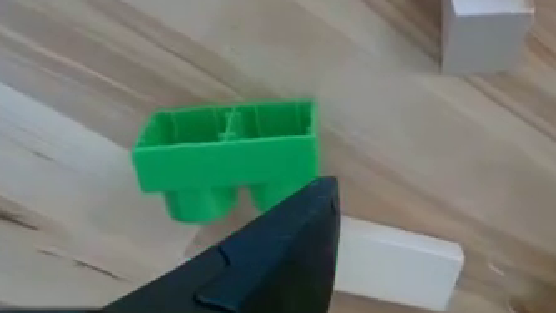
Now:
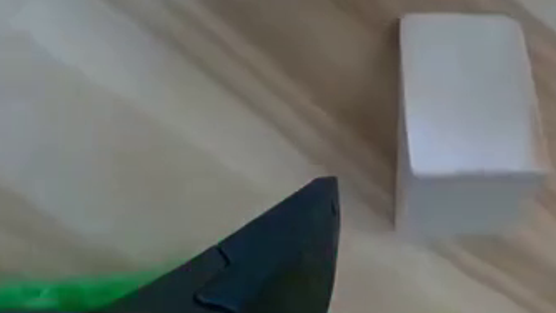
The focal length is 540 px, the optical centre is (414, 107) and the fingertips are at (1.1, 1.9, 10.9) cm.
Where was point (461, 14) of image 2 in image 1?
out of view
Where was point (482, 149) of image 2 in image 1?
out of view
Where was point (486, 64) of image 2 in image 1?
out of view
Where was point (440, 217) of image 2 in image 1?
[472, 52]
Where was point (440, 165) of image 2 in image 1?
[470, 9]
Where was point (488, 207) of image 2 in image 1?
[500, 43]
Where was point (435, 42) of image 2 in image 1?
out of view
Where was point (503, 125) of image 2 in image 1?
out of view
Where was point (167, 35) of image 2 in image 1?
out of view
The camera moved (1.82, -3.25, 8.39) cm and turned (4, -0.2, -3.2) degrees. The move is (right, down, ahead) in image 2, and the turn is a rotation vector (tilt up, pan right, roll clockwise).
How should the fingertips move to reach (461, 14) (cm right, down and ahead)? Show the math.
Match in image 1: out of view, so can't triangulate
Estimated depth ≈ 13.3 cm
Right of the camera = (x - centre x) · depth / focal length = (461 - 414) · 13.3 / 540 = 1.2 cm
Down from the camera = (y - centre y) · depth / focal length = (14 - 107) · 13.3 / 540 = -2.3 cm
Offset = (right, down, depth) - fingertips = (1.2, -2.3, 13.3) - (1.1, 1.9, 10.9) = (0.1, -4.2, 2.4) cm
Between the fingers? no
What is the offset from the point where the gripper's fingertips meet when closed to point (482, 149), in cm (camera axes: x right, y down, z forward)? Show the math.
Match in image 1: out of view, so can't triangulate
Estimated depth ≈ 11.5 cm
Right of the camera = (x - centre x) · depth / focal length = (482 - 414) · 11.5 / 540 = 1.4 cm
Down from the camera = (y - centre y) · depth / focal length = (149 - 107) · 11.5 / 540 = 0.9 cm
Offset = (right, down, depth) - fingertips = (1.4, 0.9, 11.5) - (1.1, 1.9, 10.9) = (0.3, -1.0, 0.6) cm
Between the fingers? maybe
